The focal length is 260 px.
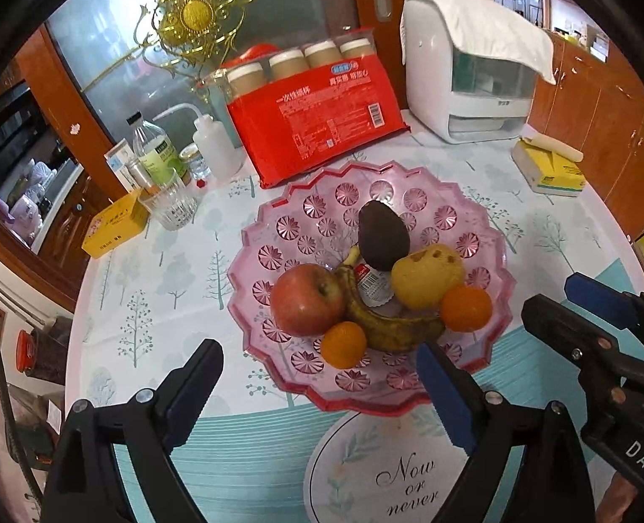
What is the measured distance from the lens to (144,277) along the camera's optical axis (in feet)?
1.186

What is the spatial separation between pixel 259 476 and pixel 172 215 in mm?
405

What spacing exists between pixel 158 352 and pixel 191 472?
0.166 metres

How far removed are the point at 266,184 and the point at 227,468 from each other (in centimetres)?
39.8

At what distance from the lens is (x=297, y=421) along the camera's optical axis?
22.2cm

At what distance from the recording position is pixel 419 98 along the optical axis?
0.397 meters

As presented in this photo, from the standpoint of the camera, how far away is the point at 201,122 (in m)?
0.368

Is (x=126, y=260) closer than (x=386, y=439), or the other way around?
(x=386, y=439)

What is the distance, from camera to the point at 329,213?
0.316m

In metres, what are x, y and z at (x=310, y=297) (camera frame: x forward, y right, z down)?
(0.209, -0.010, 0.029)

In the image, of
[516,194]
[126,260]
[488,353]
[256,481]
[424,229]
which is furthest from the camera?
[126,260]

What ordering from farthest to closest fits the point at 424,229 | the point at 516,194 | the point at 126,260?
the point at 126,260, the point at 516,194, the point at 424,229

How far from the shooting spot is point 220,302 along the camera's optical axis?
0.311m

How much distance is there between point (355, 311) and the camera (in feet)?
0.777

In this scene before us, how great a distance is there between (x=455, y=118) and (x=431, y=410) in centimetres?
43.9

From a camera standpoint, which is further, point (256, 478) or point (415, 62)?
point (415, 62)

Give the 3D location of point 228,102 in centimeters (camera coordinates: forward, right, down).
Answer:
(31.3, -13.5, -23.7)

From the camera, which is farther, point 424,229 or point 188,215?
point 188,215

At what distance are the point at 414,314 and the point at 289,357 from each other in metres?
0.138

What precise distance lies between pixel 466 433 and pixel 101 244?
0.636m

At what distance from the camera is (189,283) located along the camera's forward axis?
1.104ft

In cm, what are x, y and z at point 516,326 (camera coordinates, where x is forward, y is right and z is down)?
(22.9, 22.4, 7.2)

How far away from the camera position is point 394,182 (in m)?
0.299
